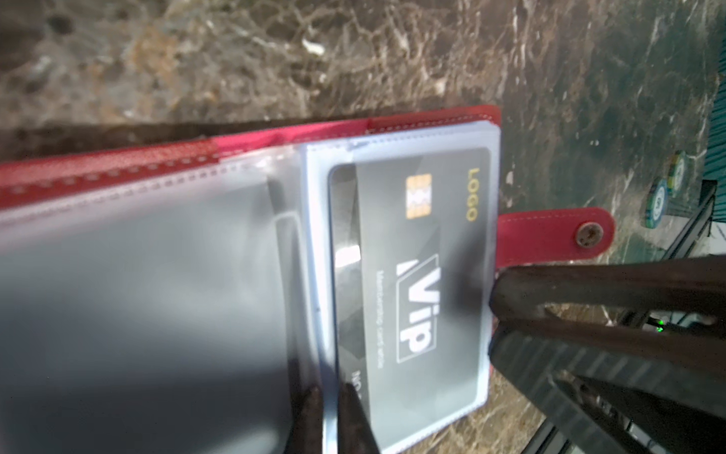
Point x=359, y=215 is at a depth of 8.4 centimetres.
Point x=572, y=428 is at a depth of 9.8 centimetres.
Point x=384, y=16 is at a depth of 9.3 centimetres.
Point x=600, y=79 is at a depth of 19.7 centimetres.
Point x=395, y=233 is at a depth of 9.2 centimetres.
